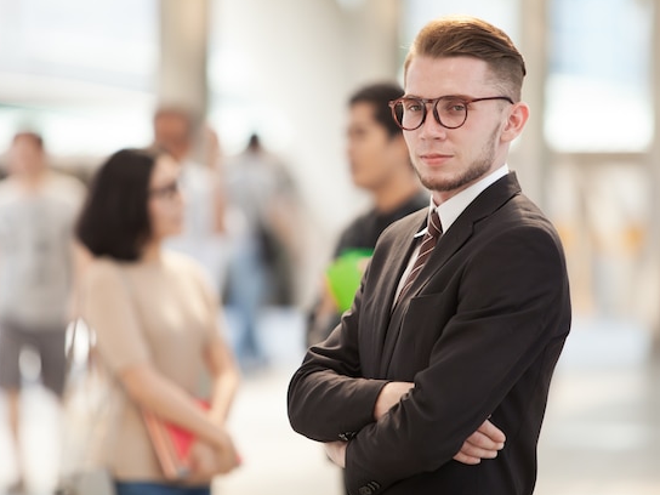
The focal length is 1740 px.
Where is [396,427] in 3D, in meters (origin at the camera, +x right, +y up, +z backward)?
(0.11, -0.30, -2.86)

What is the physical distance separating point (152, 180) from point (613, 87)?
2687 cm

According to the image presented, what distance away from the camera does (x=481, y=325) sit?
2.82 m

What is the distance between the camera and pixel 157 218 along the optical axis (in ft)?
16.4

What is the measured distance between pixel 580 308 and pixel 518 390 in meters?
19.9

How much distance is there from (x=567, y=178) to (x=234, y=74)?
1443cm

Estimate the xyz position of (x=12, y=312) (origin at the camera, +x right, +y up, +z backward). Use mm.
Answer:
(-1643, -336, -8997)

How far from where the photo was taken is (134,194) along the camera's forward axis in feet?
16.4

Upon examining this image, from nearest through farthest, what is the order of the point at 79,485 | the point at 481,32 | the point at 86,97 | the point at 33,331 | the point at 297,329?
the point at 481,32
the point at 79,485
the point at 33,331
the point at 297,329
the point at 86,97

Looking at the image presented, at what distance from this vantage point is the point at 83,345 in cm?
1420

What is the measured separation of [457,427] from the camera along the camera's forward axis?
9.21 feet

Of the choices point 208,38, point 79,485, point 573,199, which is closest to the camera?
point 79,485

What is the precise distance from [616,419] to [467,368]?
9.47 meters

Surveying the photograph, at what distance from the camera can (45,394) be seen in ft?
41.8

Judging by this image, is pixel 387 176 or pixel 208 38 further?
pixel 208 38

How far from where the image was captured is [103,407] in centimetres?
480

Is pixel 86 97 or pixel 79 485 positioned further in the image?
pixel 86 97

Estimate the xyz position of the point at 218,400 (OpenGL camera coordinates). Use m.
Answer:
(-0.32, -0.45, -5.06)

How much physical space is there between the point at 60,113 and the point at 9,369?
22821mm

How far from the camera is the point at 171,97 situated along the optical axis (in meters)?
11.1

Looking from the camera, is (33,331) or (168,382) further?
(33,331)

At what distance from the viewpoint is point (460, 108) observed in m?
2.99

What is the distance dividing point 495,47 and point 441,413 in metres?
0.64
